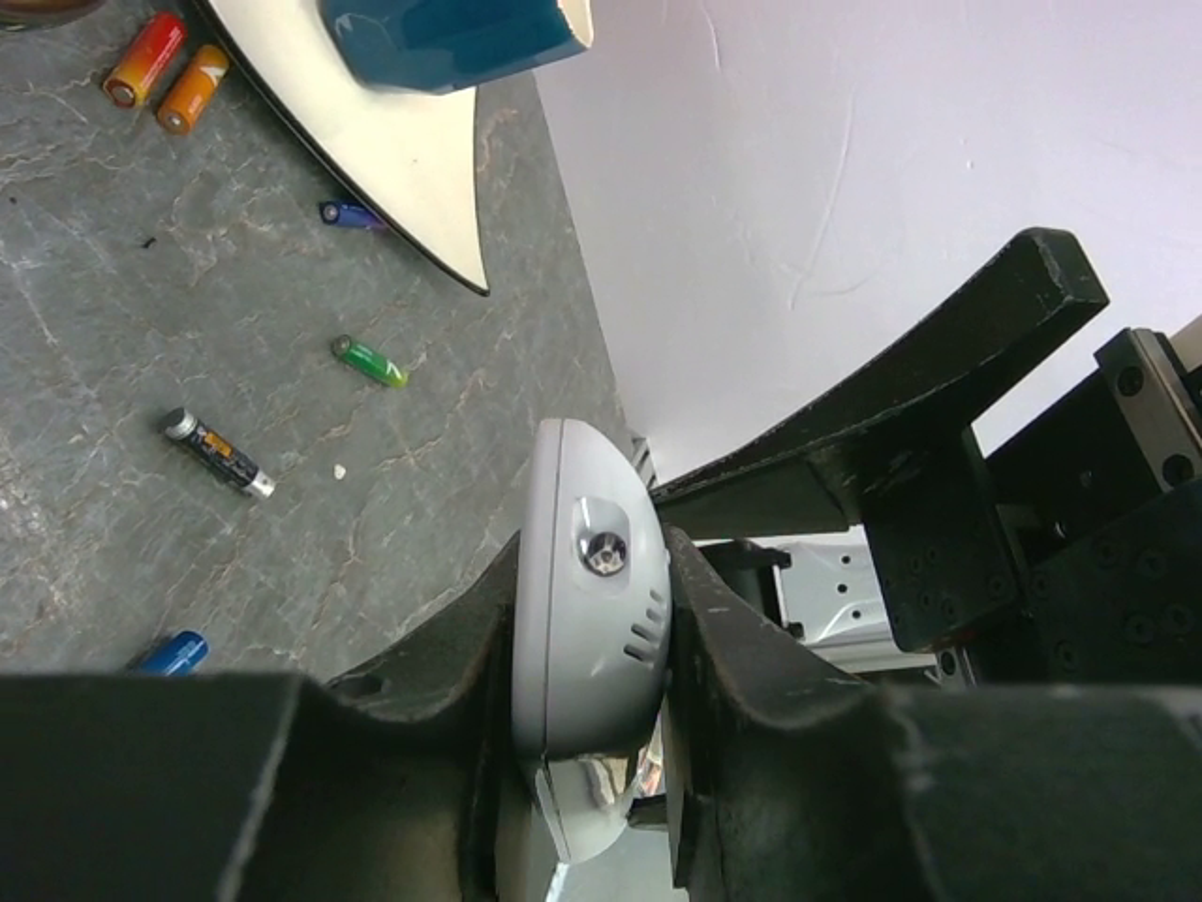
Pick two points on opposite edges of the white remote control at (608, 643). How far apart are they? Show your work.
True size ~ 1.9 cm
Opposite edges: (514, 637), (668, 647)
Apparent size = sqrt((668 - 514)**2 + (647 - 637)**2) = 154 px
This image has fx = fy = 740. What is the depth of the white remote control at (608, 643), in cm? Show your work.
Distance = focal length * true size / apparent size = 740 * 1.9 / 154 = 9.1 cm
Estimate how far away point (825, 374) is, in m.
0.752
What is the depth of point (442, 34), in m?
0.334
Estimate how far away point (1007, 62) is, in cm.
63.2
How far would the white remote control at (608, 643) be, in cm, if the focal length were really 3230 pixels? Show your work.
Distance = focal length * true size / apparent size = 3230 * 1.9 / 154 = 39.9 cm
